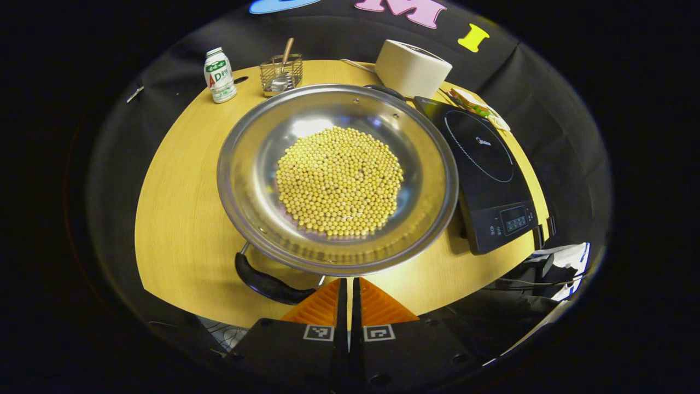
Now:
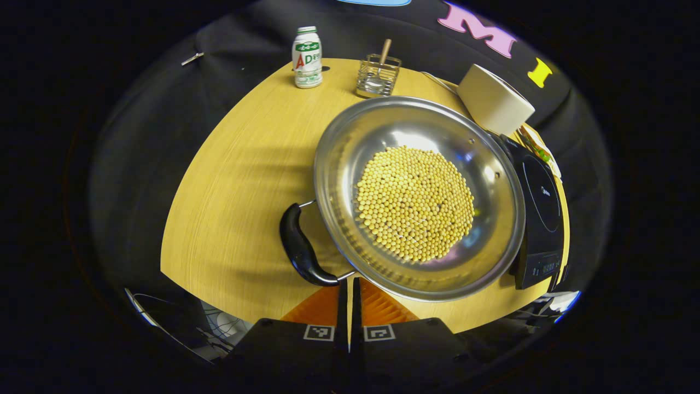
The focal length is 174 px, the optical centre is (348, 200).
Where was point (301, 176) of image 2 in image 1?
[215, 178]
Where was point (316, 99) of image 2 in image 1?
[231, 110]
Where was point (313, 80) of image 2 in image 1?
[227, 94]
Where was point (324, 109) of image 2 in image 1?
[235, 117]
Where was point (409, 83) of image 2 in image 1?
[321, 73]
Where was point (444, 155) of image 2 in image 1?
[343, 128]
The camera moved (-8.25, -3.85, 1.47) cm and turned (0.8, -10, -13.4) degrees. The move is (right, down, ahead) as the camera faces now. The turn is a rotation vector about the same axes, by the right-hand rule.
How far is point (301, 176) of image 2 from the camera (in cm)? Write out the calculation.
In image 1: (215, 178)
Lens distortion: too large to triangulate
Depth ≈ 21.3 cm
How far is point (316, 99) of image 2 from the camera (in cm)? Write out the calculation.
In image 1: (231, 110)
Lens distortion: too large to triangulate
Depth ≈ 28.2 cm
